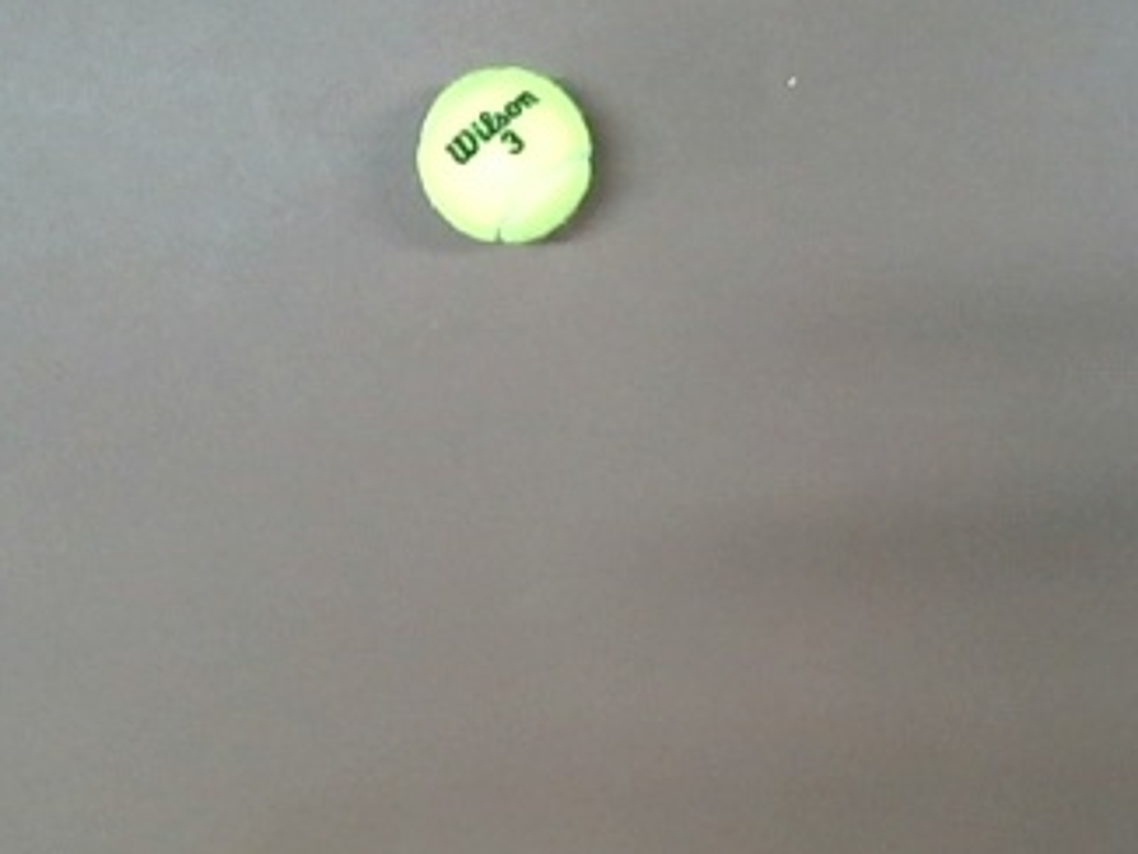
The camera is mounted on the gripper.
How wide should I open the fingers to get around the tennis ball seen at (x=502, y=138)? Roughly 6.7 cm
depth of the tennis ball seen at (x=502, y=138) Roughly 51.7 cm
